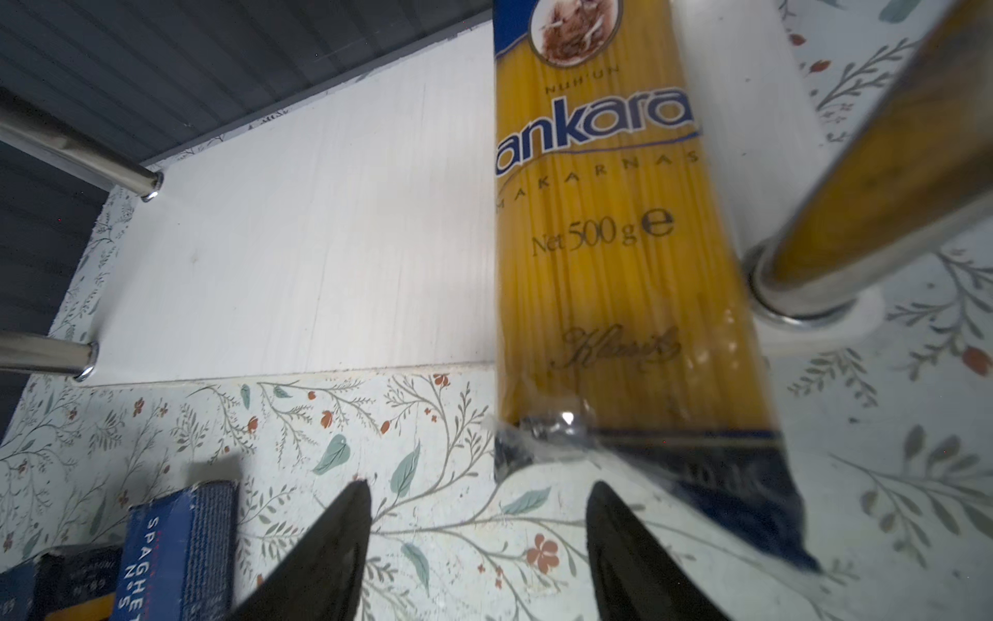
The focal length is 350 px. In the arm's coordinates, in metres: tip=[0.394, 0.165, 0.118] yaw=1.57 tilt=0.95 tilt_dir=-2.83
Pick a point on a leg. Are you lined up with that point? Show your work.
Leg: pixel (870, 177)
Where the gripper would land if lowered vertically: (552, 484)
Gap right in the picture ≈ 0.093 m
Gap up in the picture ≈ 0.056 m
Picture right, in the arm's axes = (cos(yaw), sin(yaw)) = (cos(1.57), sin(1.57)) = (0.001, 1.000)
Picture up, in the arm's axes = (-sin(yaw), cos(yaw)) = (-1.000, 0.001)
Move = gap right · picture right + gap up · picture up = 0.093 · (0.001, 1.000) + 0.056 · (-1.000, 0.001) = (-0.056, 0.093) m
New position = tip + move = (0.394, 0.165) + (-0.056, 0.093) = (0.338, 0.258) m
Distance to move = √((-0.056)² + 0.093²) = 0.109 m
Lined up (within 0.02 m)? 0.109 ≥ 0.02, so no
